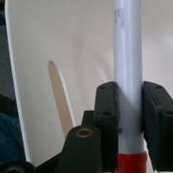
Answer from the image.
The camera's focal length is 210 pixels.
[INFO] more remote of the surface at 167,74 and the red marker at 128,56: the surface at 167,74
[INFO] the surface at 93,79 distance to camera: 9.2 in
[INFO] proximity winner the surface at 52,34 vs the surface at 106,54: the surface at 52,34
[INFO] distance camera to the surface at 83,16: 7.2 in
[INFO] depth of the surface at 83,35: 7.9 in
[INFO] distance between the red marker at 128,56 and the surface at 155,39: 5.9 in
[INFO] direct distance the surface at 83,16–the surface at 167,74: 4.4 in
